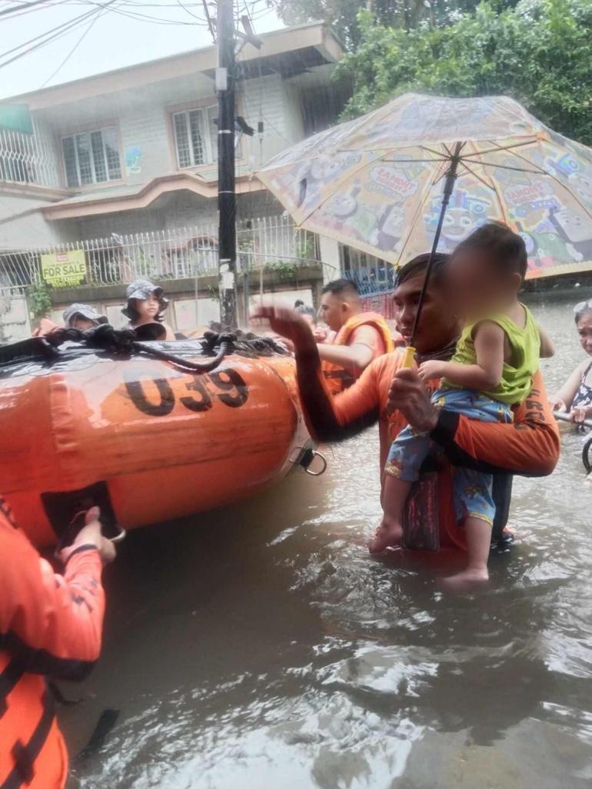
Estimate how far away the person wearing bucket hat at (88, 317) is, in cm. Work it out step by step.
Opposite edges: (63, 313), (108, 322)
Physical size ≈ 35.2 cm
Size in pixels = √((108 − 63)² + (322 − 313)²) = 46 px
Focal length ≈ 630 px
Distance = focal length × physical size / size in pixels = 630 × 35.2 / 46 = 482.1 cm
